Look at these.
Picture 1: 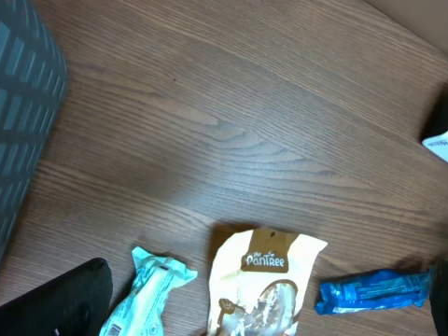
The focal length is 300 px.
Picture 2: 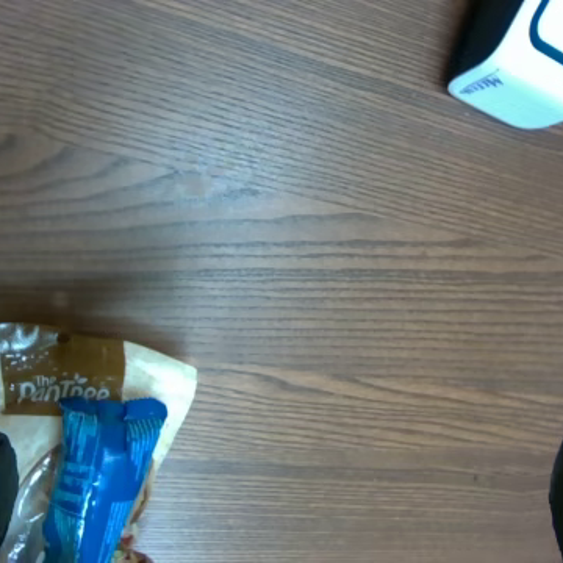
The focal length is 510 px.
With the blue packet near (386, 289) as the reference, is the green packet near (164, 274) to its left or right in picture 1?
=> left
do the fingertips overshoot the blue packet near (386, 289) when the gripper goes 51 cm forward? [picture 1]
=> yep
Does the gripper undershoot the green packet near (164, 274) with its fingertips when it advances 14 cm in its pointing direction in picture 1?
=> yep
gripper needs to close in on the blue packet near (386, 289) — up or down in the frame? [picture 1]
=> down
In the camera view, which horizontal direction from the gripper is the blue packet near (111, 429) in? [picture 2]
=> left
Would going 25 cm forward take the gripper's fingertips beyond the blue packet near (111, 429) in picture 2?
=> yep
